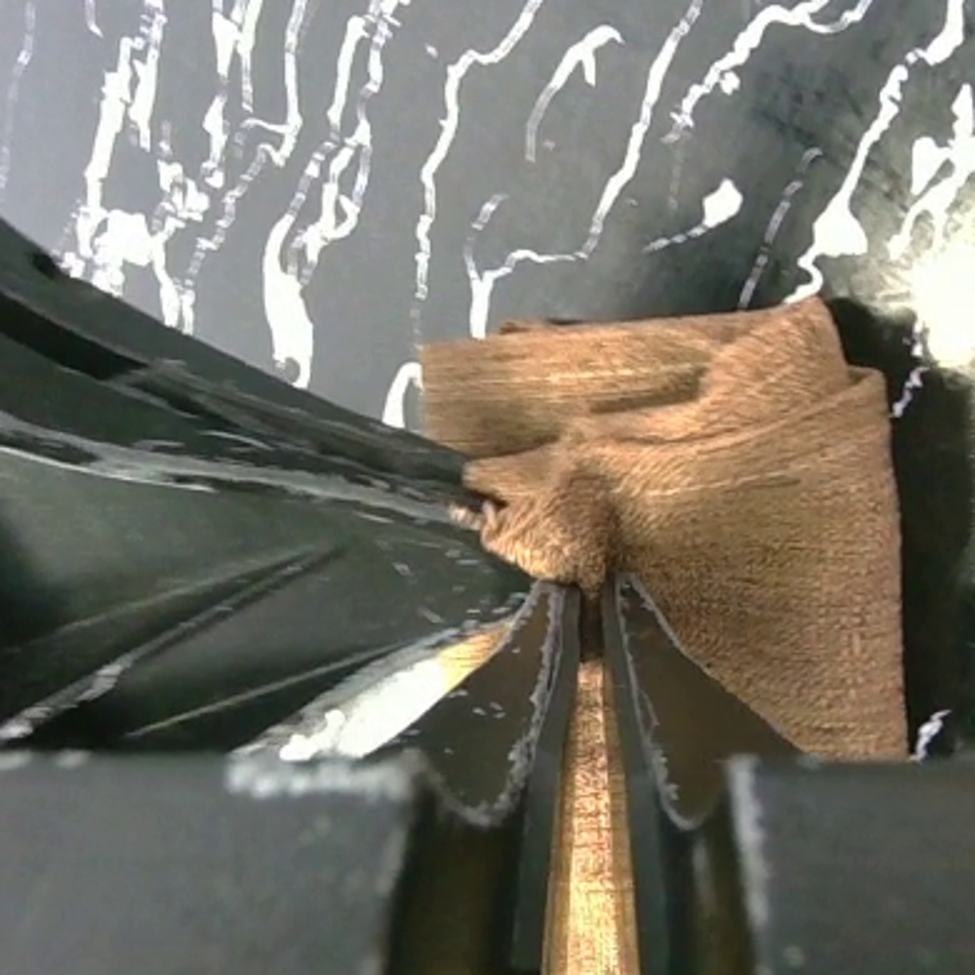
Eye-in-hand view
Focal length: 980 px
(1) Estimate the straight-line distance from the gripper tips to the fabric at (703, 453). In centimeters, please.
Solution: 3.2
